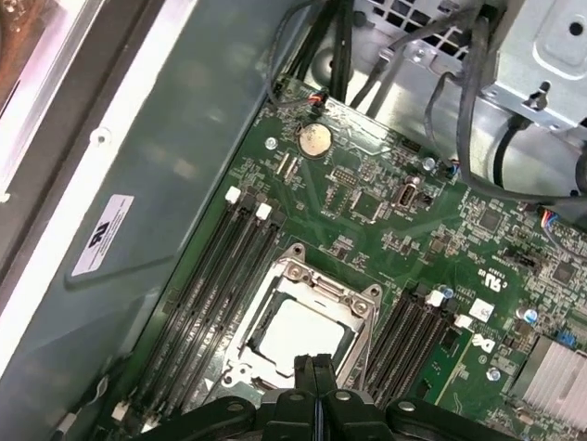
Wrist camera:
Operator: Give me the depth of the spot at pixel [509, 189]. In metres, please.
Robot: It's about 0.245 m away.
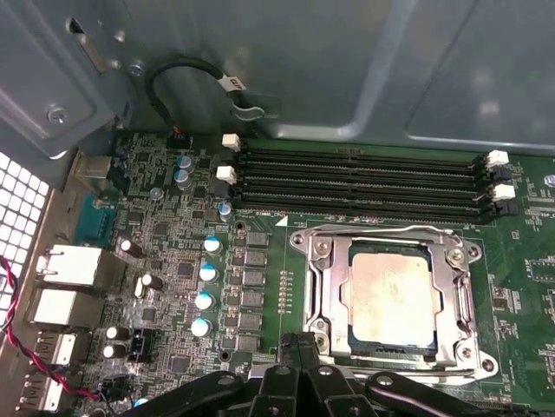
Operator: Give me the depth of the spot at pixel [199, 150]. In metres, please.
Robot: It's about 0.207 m away.
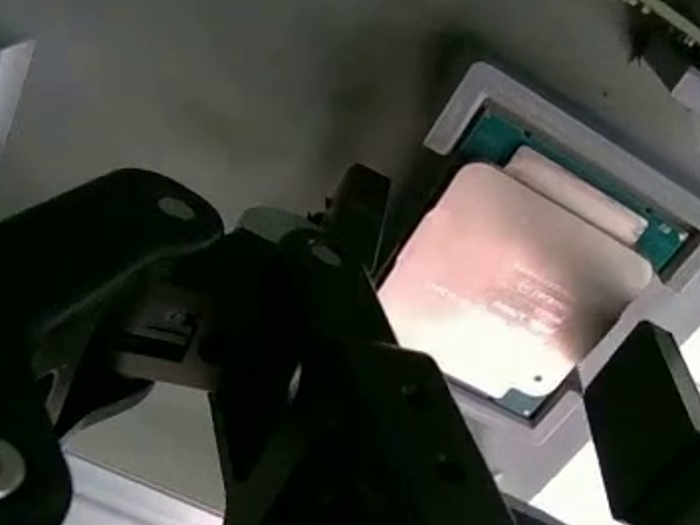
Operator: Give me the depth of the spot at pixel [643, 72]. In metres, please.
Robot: It's about 0.138 m away.
